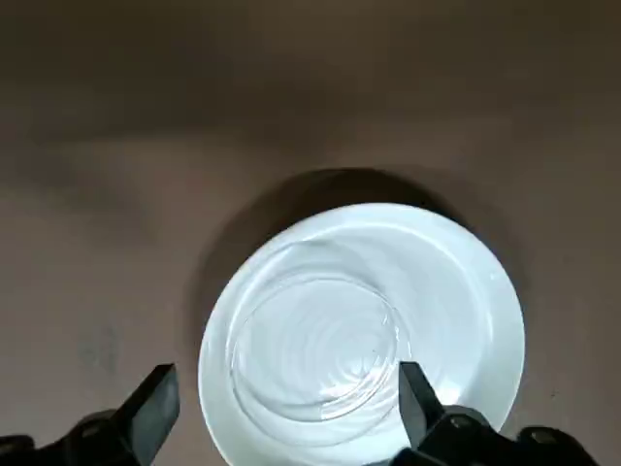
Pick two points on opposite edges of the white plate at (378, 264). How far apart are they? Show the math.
Physical span ~ 18.3 cm
Opposite edges: (204, 336), (523, 332)
Span in pixels = sqrt((523 - 204)**2 + (336 - 332)**2) = 319 px
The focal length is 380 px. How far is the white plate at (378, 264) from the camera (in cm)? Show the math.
Distance from the camera = focal length * physical span / span in pixels = 380 * 18.3 / 319 = 21.8 cm
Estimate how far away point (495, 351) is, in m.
0.226
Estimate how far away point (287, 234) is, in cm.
19.2
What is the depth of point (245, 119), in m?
0.192
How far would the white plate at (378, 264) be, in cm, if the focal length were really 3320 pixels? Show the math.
Distance from the camera = focal length * physical span / span in pixels = 3320 * 18.3 / 319 = 190.5 cm
